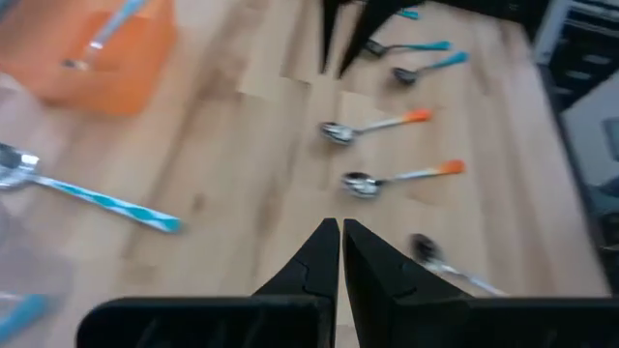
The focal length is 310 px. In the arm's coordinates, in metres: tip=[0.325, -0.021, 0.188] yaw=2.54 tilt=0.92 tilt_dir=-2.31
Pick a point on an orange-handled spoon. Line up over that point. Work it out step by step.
Orange-handled spoon: at (340, 133)
Spot straight below the gripper: (285, 316)
Gap right in the picture ≈ 0.055 m
Gap up in the picture ≈ 0.193 m
Picture right, in the arm's axes = (cos(yaw), sin(yaw)) = (cos(2.54), sin(2.54)) = (-0.824, 0.566)
Picture up, in the arm's axes = (-sin(yaw), cos(yaw)) = (-0.566, -0.824)
Move = gap right × picture right + gap up × picture up = 0.055 × (-0.824, 0.566) + 0.193 × (-0.566, -0.824) = (-0.155, -0.128) m
Goal = tip + move = (0.325, -0.021) + (-0.155, -0.128) = (0.170, -0.149) m
Length of the move = √((-0.155)² + (-0.128)²) = 0.201 m
Lined up to begin with (within 0.02 m)? 0.201 ≥ 0.02, so no
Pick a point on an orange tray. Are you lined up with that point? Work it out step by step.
Orange tray: at (48, 27)
Spot straight below the gripper: (285, 316)
Gap right in the picture ≈ -0.285 m
Gap up in the picture ≈ 0.290 m
Picture right, in the arm's axes = (cos(yaw), sin(yaw)) = (cos(2.54), sin(2.54)) = (-0.824, 0.566)
Picture up, in the arm's axes = (-sin(yaw), cos(yaw)) = (-0.566, -0.824)
Move = gap right × picture right + gap up × picture up = -0.285 × (-0.824, 0.566) + 0.290 × (-0.566, -0.824) = (0.071, -0.400) m
Goal = tip + move = (0.325, -0.021) + (0.071, -0.400) = (0.396, -0.421) m
Length of the move = √(0.071² + (-0.400)²) = 0.406 m
Lined up (within 0.02 m)? 0.406 ≥ 0.02, so no
